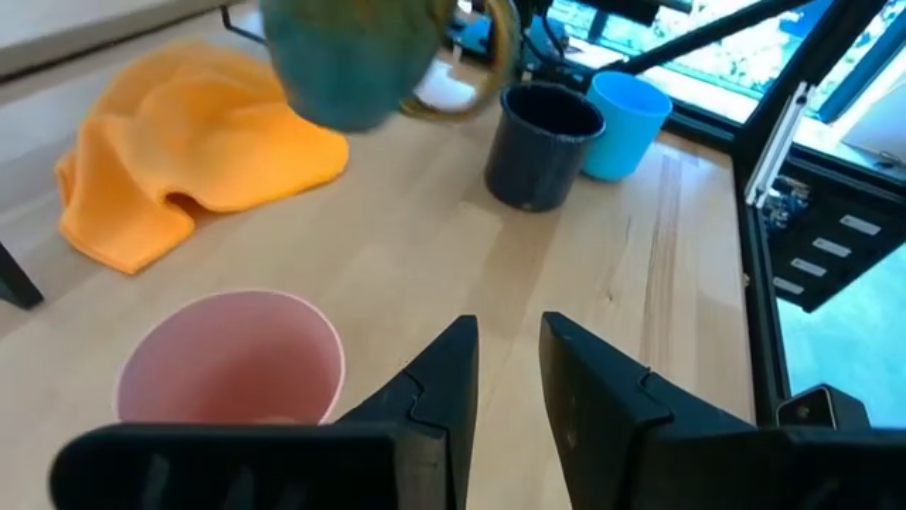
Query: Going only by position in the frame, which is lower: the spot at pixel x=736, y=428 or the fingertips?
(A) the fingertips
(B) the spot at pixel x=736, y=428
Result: B
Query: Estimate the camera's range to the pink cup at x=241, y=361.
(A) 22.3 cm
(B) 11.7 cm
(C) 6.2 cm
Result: A
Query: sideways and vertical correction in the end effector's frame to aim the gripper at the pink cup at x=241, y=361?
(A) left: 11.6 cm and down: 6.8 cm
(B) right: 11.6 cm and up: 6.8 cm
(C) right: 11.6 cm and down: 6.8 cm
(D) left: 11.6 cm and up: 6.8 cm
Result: A
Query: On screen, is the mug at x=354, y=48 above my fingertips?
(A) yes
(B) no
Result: A
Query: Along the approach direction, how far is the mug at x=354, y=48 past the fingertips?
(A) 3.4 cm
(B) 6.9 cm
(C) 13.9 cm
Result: C
